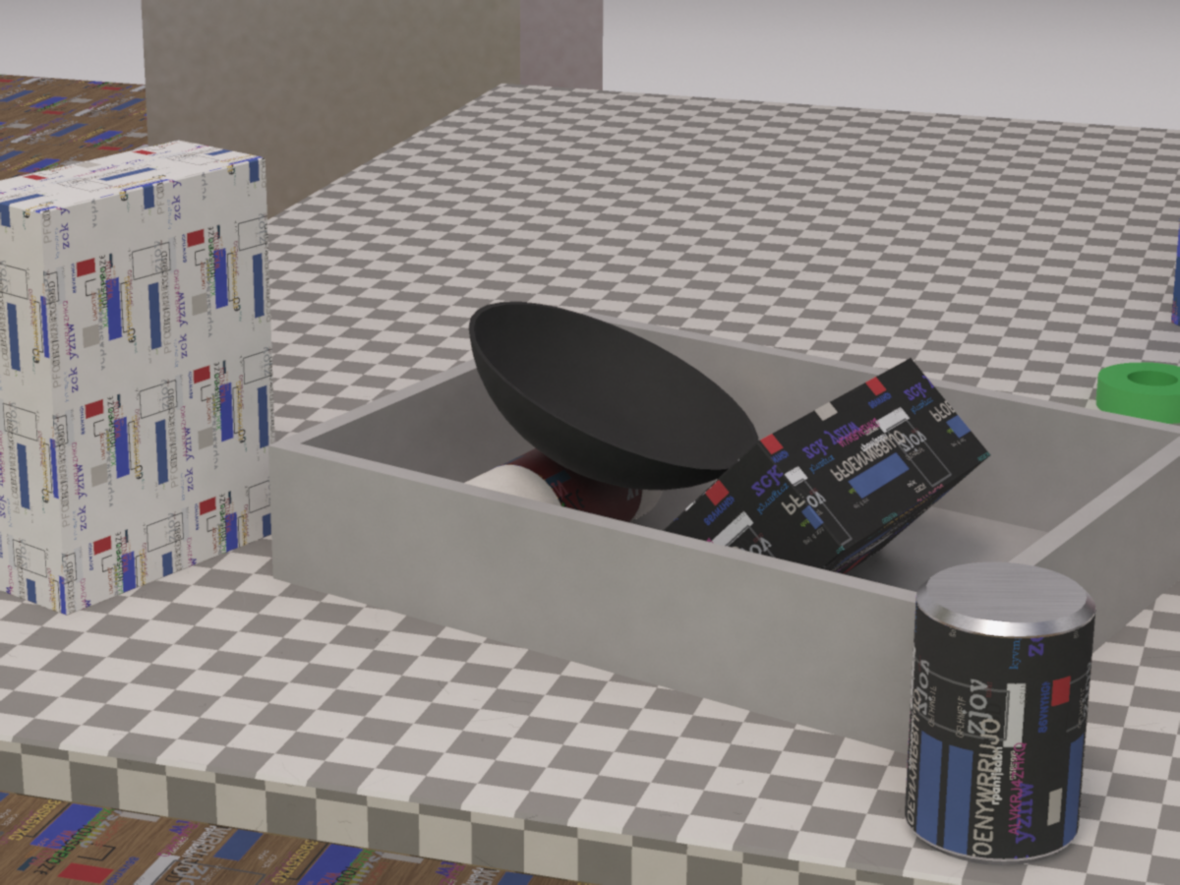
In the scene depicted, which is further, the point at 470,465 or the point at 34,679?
the point at 470,465

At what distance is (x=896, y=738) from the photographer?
3.861 feet

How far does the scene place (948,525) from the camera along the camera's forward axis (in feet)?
4.73

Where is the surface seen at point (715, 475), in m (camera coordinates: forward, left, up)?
(1.322, -0.064, -0.017)

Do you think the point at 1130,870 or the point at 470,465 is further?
the point at 470,465

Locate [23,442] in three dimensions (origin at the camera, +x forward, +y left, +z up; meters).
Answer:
(1.304, 0.287, 0.000)

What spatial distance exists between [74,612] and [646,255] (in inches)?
30.43

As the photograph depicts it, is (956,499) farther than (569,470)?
Yes

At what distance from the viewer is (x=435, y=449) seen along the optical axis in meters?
1.45

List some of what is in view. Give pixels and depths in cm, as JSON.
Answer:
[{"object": "bowl", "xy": [606, 398], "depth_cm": 142.1}, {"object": "can", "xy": [998, 712], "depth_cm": 105.1}]

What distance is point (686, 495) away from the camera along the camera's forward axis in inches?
58.44

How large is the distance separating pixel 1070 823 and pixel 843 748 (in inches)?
5.17

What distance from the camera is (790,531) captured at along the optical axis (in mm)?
1237

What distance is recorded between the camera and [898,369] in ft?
4.42

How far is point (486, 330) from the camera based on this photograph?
1375mm

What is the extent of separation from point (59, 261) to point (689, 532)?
13.27 inches

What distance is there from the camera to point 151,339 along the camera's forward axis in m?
1.32

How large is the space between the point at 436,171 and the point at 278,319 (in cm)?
46.1
